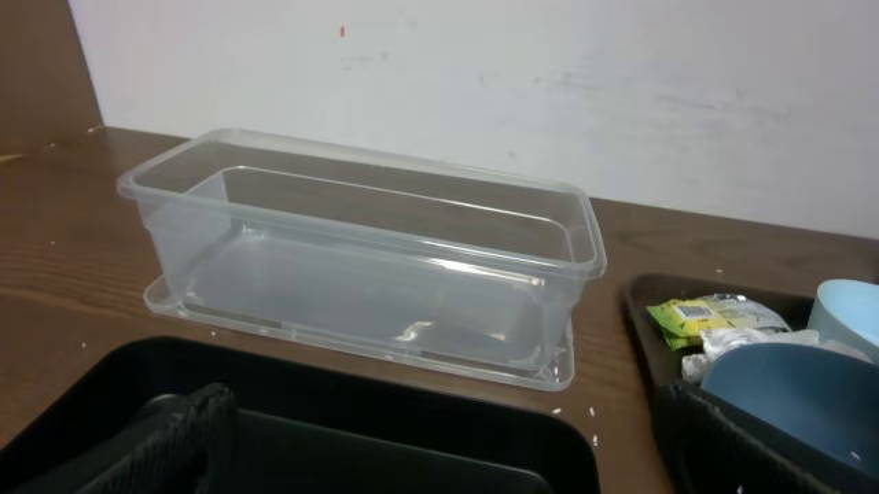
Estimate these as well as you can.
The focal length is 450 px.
Please say if the small light-blue cup near (843, 317) is on the left or right of the tool.
right
How far forward until the jaws are level with the small light-blue cup near (843, 317)? [inches] Leave out the unit.
8.3
